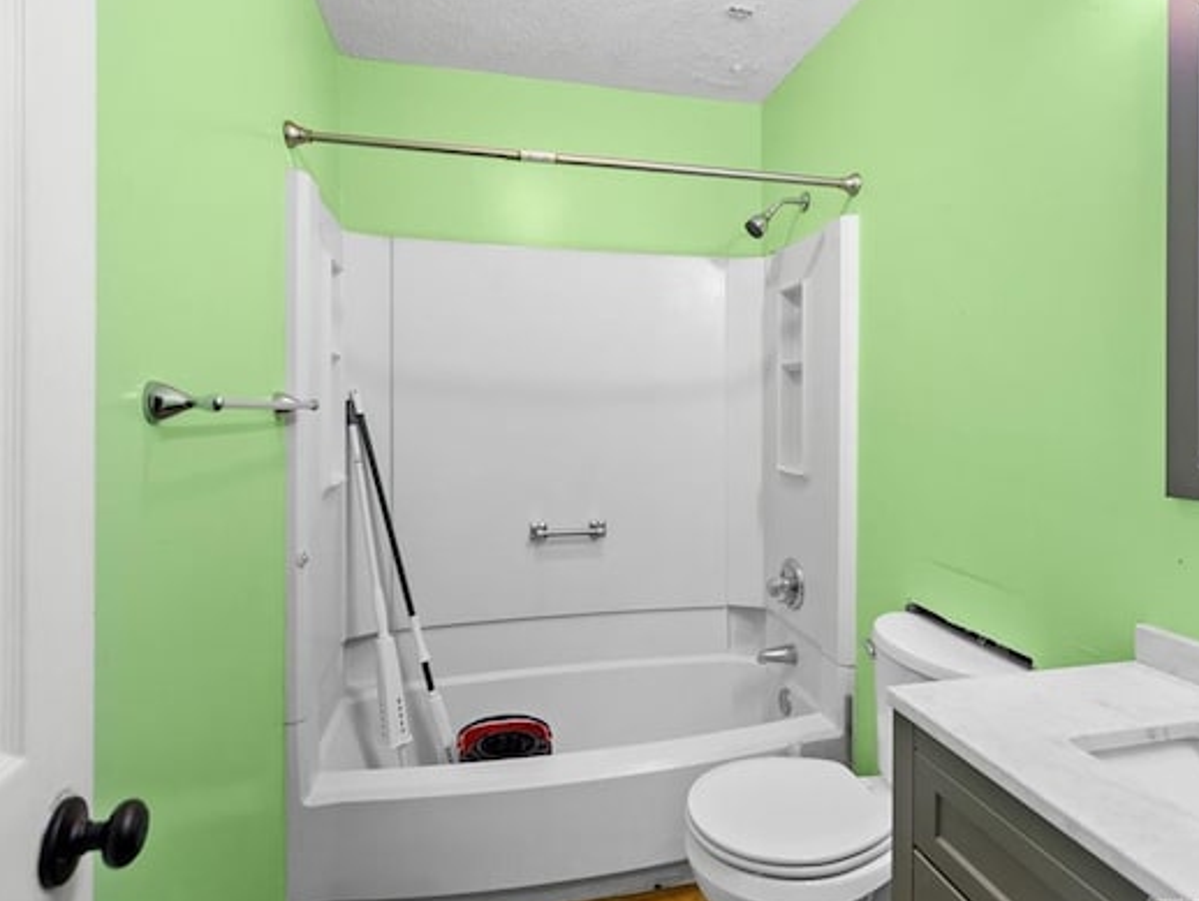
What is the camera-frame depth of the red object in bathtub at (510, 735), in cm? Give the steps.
Edge pixels: (455, 741), (552, 733)
Physical size parallel to the image plane ≈ 31.7 cm
Size in pixels = √((552 − 455)² + (741 − 733)²) = 97 px
Focal length ≈ 690 px
Depth = focal length × physical size ÷ size in pixels = 690 × 31.7 ÷ 97 = 225.5 cm
